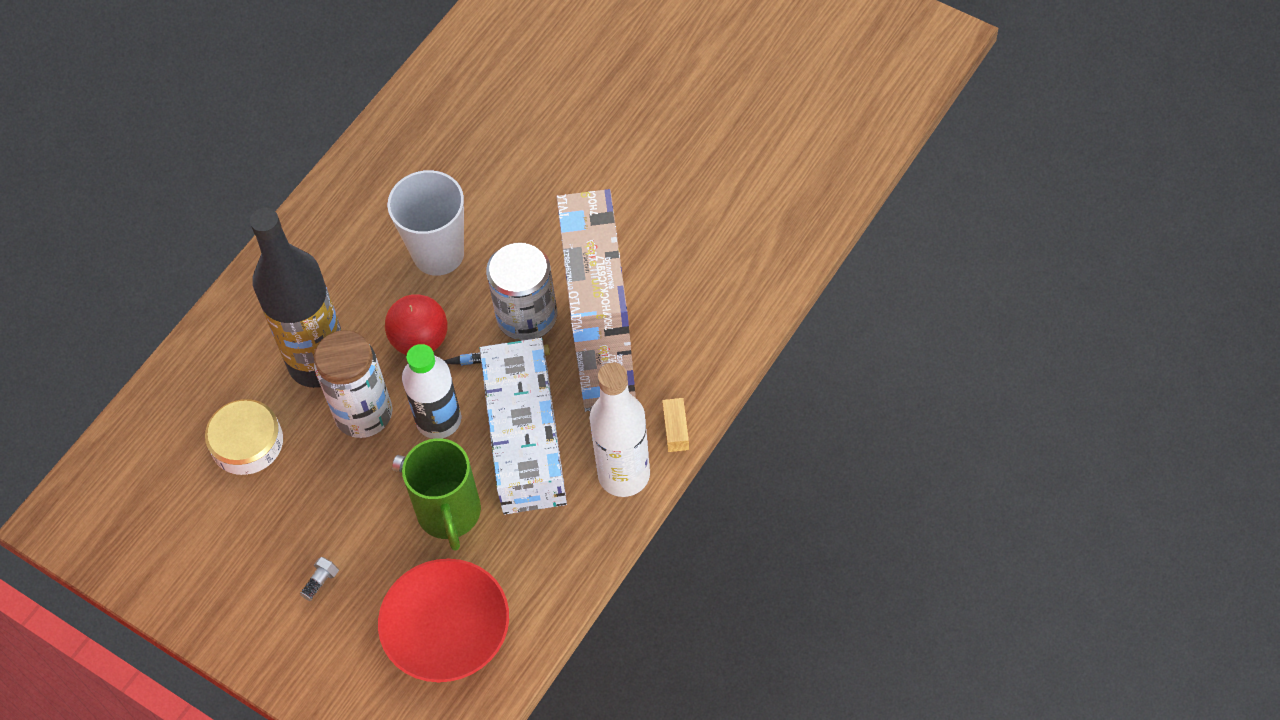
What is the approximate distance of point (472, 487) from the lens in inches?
82.63

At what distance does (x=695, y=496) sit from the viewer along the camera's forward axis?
3151 millimetres

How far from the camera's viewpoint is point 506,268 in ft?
7.191

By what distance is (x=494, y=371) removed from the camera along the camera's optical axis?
7.125ft

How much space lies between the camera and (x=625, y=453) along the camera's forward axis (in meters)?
2.070

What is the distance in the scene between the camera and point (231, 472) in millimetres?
2193

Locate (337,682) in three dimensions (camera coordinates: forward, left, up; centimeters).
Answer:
(206.8, 32.9, -35.1)

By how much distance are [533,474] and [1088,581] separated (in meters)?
1.280

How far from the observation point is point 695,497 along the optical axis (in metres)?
3.150

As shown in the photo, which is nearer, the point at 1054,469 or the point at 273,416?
the point at 273,416

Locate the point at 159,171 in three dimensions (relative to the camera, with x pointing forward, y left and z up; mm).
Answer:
(3529, 893, 350)

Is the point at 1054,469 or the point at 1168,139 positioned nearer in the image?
the point at 1054,469

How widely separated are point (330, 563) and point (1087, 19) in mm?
2105

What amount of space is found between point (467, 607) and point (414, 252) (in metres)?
0.446

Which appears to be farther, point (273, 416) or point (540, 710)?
point (540, 710)

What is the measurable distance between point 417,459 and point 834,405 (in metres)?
1.258

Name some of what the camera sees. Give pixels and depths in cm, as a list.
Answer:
- can [244, 437]: 218.3 cm
- mug [439, 478]: 216.9 cm

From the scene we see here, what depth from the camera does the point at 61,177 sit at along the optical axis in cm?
353.2
